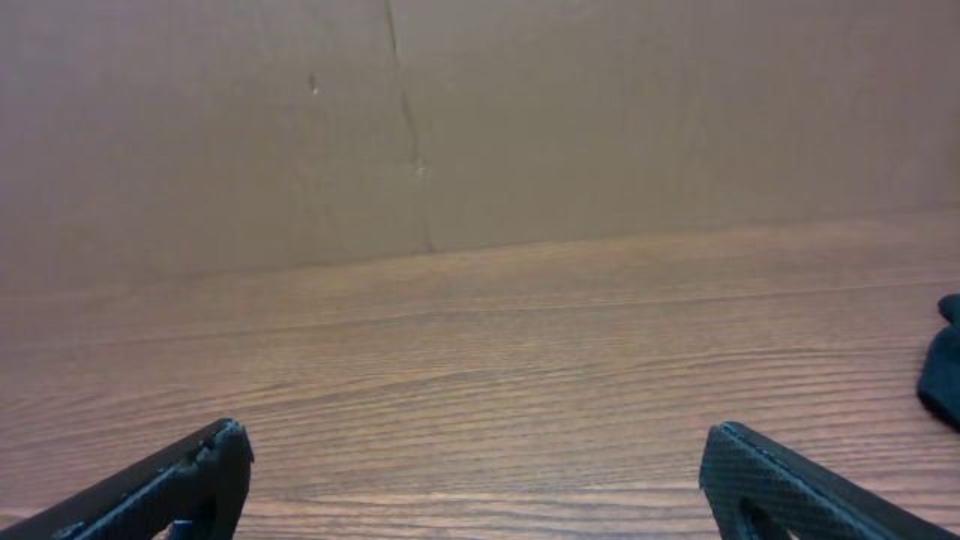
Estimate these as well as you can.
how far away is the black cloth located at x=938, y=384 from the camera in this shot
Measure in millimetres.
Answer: approximately 322 millimeters
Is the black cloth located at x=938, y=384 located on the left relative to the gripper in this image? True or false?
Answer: false
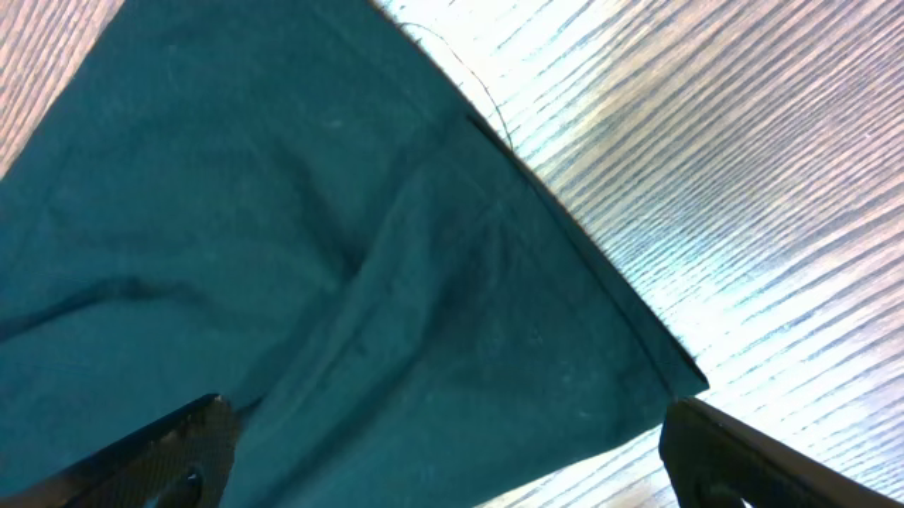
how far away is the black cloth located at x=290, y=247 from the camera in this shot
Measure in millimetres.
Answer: approximately 227 millimeters
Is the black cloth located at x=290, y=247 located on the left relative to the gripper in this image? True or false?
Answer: true
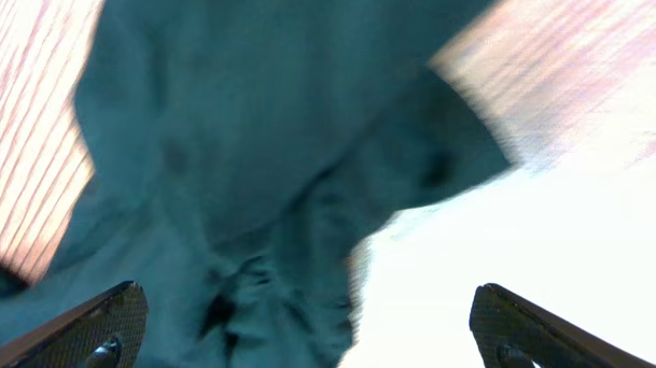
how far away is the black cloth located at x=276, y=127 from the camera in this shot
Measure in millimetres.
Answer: approximately 190 millimeters
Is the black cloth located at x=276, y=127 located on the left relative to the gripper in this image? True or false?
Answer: true
